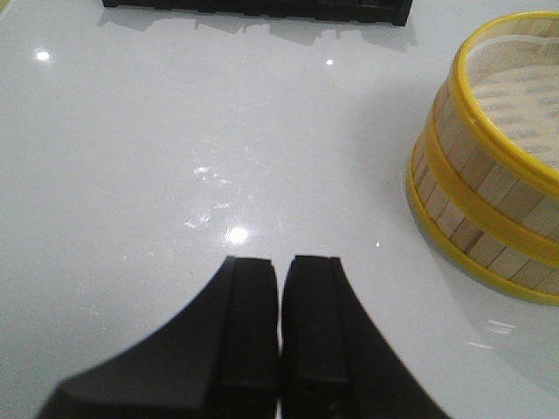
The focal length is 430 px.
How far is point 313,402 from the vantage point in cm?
7.3

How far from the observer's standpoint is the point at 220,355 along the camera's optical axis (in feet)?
0.25

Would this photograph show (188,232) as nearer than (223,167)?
Yes

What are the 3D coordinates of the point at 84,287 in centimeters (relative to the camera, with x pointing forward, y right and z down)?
(33.7, -15.3, 7.6)

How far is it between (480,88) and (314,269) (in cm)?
34.9

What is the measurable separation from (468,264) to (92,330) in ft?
0.98

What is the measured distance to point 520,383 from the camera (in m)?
0.31

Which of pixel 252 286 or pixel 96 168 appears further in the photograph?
pixel 96 168

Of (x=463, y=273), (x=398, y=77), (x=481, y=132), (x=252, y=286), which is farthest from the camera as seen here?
(x=398, y=77)

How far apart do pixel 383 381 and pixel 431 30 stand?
59.2 centimetres

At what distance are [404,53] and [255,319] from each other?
52.4 centimetres

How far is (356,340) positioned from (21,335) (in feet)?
1.04

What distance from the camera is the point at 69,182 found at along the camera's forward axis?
39.6cm

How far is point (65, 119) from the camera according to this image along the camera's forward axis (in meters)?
0.44

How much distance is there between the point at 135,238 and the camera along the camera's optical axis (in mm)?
365

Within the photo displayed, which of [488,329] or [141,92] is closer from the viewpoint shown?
[488,329]

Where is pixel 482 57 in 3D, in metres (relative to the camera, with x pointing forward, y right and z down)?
(0.358, 0.167, -0.110)

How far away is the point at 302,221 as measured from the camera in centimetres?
38.5

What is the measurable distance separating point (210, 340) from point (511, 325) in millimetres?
334

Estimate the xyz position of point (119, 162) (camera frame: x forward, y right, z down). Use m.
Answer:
(0.412, -0.154, -0.026)

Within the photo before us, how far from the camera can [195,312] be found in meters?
0.09

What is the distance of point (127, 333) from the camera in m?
0.32

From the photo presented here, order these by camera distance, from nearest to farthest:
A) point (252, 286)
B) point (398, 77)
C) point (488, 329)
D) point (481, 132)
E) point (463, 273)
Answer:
point (252, 286) → point (481, 132) → point (488, 329) → point (463, 273) → point (398, 77)
